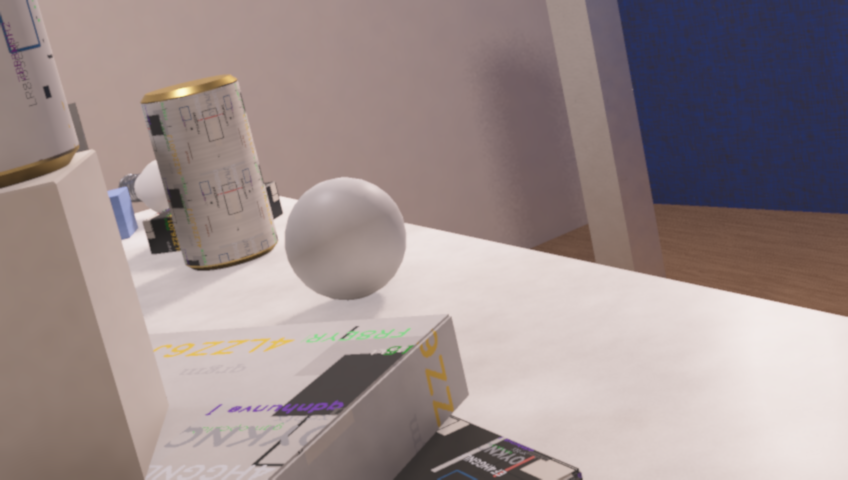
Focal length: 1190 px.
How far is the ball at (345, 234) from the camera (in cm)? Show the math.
Actual span ≈ 6.5 cm
Endpoints: (345, 177), (345, 299)
Apparent span = 299 - 177 = 122 px
Distance = focal length · actual span / apparent span = 1190 · 6.5 / 122 = 63.4 cm
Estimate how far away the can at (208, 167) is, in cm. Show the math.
Actual span ≈ 12.4 cm
Endpoints: (186, 82), (233, 265)
Apparent span = √((233 - 186)² + (265 - 82)²) = 189 px
Distance = focal length · actual span / apparent span = 1190 · 12.4 / 189 = 78.1 cm
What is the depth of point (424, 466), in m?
0.40
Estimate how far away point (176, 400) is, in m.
0.41
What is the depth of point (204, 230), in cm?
78.7
